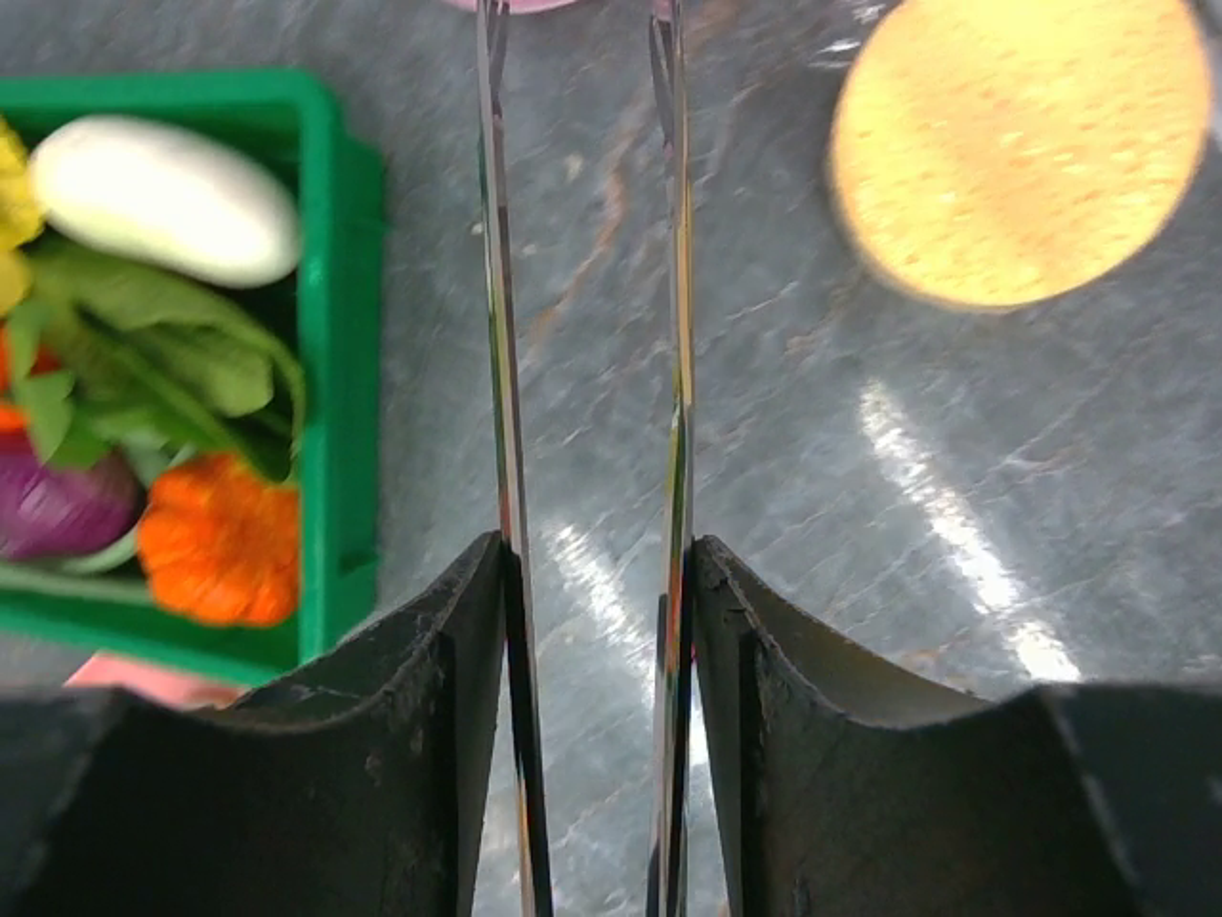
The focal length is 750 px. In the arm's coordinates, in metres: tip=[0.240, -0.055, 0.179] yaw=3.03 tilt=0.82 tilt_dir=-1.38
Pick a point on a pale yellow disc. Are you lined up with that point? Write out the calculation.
Pale yellow disc: pixel (1020, 138)
Where the gripper would land if it went straight down: (721, 460)
Gap right in the image ≈ 0.099 m
Gap up in the image ≈ 0.109 m
Image right, in the arm's axes = (cos(yaw), sin(yaw)) = (cos(3.03), sin(3.03)) = (-0.994, 0.111)
Image up, in the arm's axes = (-sin(yaw), cos(yaw)) = (-0.111, -0.994)
Move = gap right × image right + gap up × image up = 0.099 × (-0.994, 0.111) + 0.109 × (-0.111, -0.994) = (-0.111, -0.097) m
New position = tip + move = (0.240, -0.055) + (-0.111, -0.097) = (0.129, -0.152) m
Length of the move = √((-0.111)² + (-0.097)²) = 0.147 m
Lined up (within 0.02 m)? 0.147 ≥ 0.02, so no
